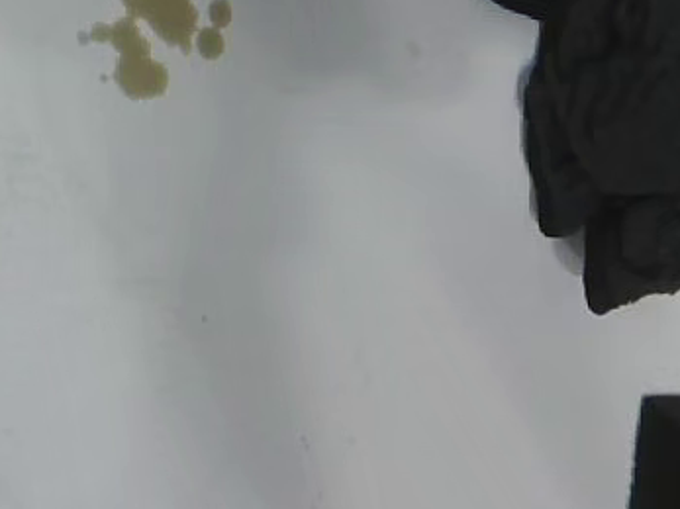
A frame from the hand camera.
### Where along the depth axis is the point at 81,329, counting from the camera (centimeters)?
38.5 centimeters

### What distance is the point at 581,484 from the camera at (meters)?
0.328 meters

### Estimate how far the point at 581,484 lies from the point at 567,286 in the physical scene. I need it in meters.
0.065 meters

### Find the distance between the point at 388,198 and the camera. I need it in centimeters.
32.6 centimeters

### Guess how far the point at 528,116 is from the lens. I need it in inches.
11.7 inches

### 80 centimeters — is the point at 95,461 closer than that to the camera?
yes

